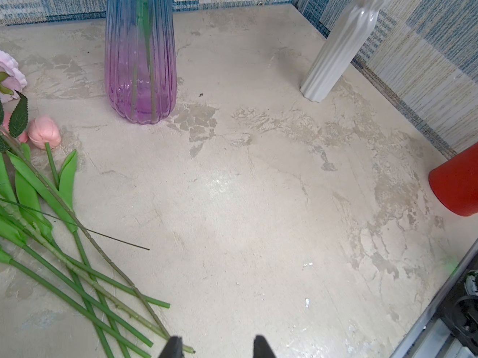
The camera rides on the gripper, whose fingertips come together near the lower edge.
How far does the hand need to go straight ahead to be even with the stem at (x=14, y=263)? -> About 14.1 cm.
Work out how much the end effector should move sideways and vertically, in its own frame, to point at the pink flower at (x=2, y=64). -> Left by 27.7 cm / up by 10.4 cm.
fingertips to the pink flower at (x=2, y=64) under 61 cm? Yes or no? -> Yes.
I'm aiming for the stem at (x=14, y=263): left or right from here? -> Left.
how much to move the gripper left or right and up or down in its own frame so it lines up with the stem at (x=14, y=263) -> Left by 21.3 cm / down by 7.2 cm.
